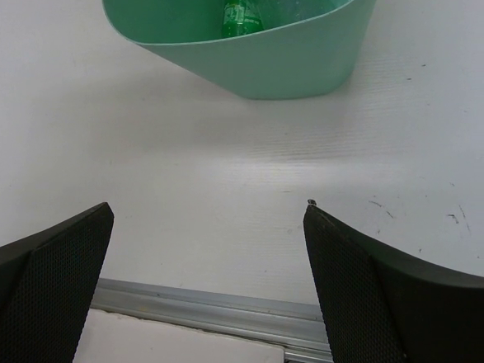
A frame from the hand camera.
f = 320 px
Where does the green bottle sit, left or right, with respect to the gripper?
right
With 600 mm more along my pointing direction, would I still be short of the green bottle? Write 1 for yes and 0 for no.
0
